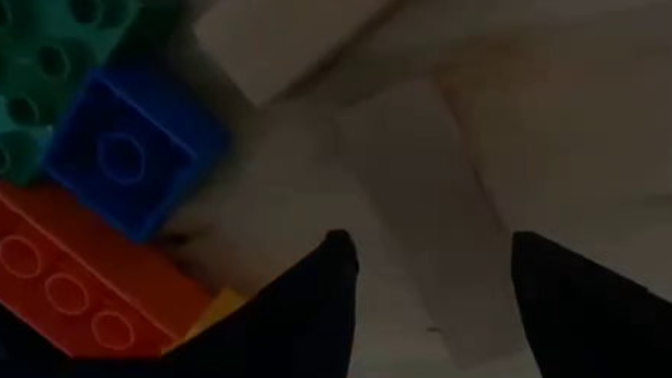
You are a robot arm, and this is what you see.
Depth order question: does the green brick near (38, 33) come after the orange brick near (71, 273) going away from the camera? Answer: nope
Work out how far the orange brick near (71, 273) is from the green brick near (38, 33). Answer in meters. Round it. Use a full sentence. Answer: Taking depth into account, the orange brick near (71, 273) and the green brick near (38, 33) are 0.06 meters apart.
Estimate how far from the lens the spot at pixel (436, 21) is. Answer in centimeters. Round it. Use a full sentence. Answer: The spot at pixel (436, 21) has a depth from the camera of 11 centimeters.
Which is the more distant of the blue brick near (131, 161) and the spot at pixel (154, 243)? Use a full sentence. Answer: Out of the blue brick near (131, 161) and the spot at pixel (154, 243), the one further from the camera is the spot at pixel (154, 243).
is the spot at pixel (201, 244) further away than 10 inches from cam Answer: nope
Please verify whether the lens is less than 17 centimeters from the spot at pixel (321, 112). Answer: yep
